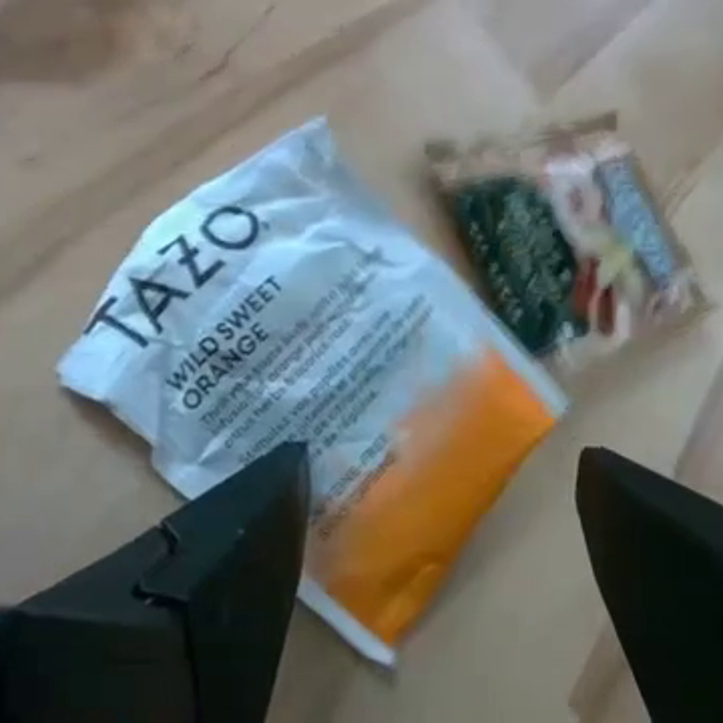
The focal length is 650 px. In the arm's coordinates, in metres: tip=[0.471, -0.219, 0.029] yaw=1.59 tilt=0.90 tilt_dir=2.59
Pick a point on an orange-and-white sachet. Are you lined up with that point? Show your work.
Orange-and-white sachet: at (316, 398)
Going straight down, the gripper lands at: (425, 489)
Error right in the picture: about -0.022 m
Error up in the picture: about 0.013 m
Picture right, in the arm's axes = (cos(yaw), sin(yaw)) = (cos(1.59), sin(1.59)) = (-0.019, 1.000)
Picture up, in the arm's axes = (-sin(yaw), cos(yaw)) = (-1.000, -0.019)
Move = error right * picture right + error up * picture up = -0.022 * (-0.019, 1.000) + 0.013 * (-1.000, -0.019) = (-0.013, -0.022) m
New position = tip + move = (0.471, -0.219) + (-0.013, -0.022) = (0.458, -0.241) m
Distance to move = sqrt((-0.013)^2 + (-0.022)^2) = 0.026 m
Lined up (within 0.02 m)? 0.026 >= 0.02, so no
